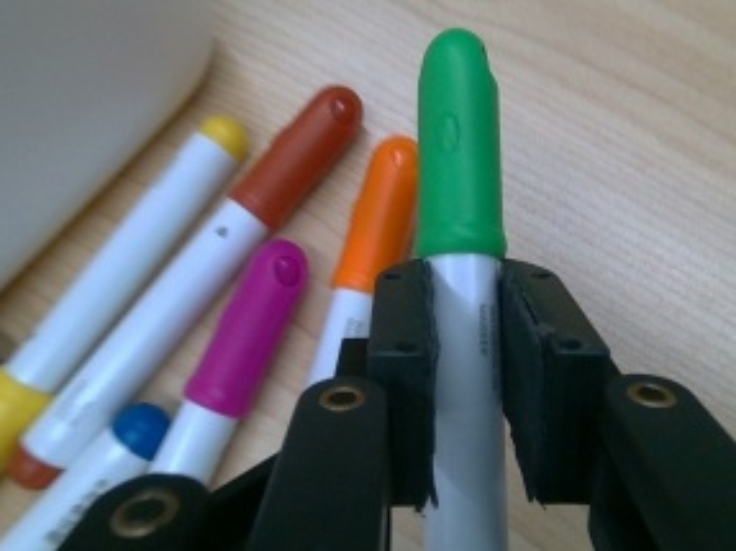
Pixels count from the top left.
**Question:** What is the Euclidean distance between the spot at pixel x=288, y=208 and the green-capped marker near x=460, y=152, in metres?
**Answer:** 0.073

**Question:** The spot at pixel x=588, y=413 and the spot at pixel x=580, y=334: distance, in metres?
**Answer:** 0.011

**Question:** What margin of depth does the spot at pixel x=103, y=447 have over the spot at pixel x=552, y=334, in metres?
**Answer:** 0.067

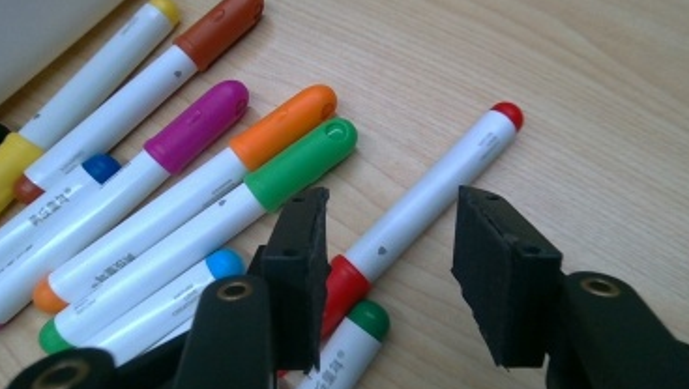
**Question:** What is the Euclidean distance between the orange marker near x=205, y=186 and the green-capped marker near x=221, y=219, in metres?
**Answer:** 0.016

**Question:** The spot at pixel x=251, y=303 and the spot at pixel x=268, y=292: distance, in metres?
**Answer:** 0.004

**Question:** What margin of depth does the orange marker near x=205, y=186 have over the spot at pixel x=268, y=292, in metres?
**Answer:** 0.086

